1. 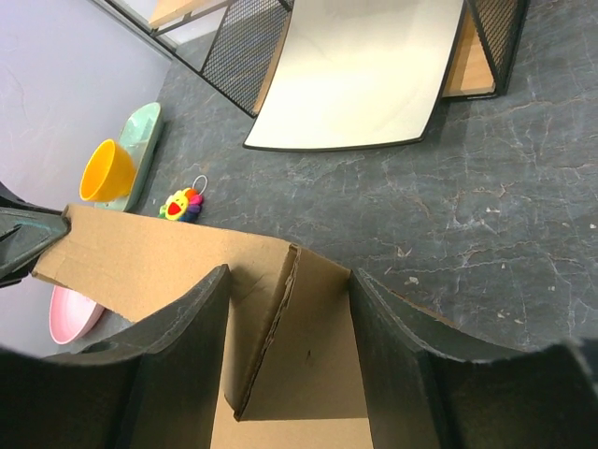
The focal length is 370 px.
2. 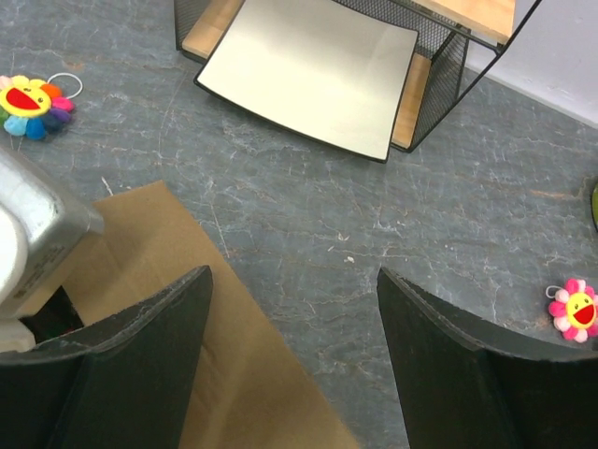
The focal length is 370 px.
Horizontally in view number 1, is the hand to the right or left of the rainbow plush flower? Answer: right
